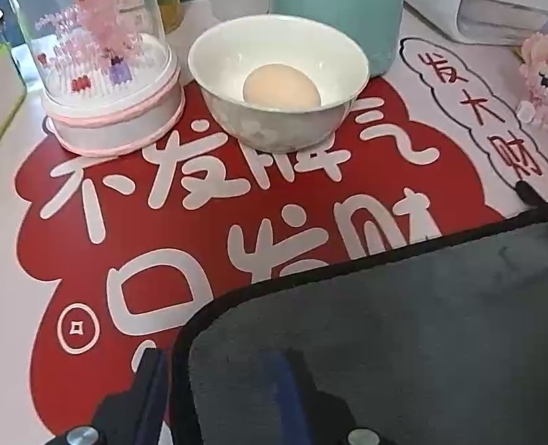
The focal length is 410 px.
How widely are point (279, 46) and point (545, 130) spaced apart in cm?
26.7

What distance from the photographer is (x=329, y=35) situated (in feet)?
0.875

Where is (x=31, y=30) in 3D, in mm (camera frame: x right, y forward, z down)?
(-145, 203, -125)

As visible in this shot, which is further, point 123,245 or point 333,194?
point 333,194

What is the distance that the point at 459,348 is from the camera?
19.6 cm

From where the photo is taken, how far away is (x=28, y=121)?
0.294m

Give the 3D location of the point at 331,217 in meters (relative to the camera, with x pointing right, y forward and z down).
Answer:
(0.035, 0.252, -0.004)

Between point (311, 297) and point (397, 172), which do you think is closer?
point (311, 297)

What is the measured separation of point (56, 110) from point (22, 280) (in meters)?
0.116

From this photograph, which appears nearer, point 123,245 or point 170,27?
point 123,245

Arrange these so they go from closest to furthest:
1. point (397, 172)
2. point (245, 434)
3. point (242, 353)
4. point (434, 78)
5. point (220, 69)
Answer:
point (245, 434), point (242, 353), point (220, 69), point (397, 172), point (434, 78)

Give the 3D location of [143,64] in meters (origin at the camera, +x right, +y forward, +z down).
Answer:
(-0.087, 0.259, -0.112)

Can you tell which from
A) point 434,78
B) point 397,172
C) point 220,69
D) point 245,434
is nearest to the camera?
point 245,434

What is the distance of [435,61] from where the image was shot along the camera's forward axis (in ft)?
1.211

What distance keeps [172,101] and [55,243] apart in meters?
0.128

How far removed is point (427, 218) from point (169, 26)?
0.982 feet

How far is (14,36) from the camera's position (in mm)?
363

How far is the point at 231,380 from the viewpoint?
0.599ft

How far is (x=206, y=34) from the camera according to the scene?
25.6cm

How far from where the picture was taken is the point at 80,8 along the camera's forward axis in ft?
0.681

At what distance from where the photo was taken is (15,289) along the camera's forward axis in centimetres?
21.0

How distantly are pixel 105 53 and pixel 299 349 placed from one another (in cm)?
22.3

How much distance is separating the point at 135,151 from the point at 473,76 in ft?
1.080
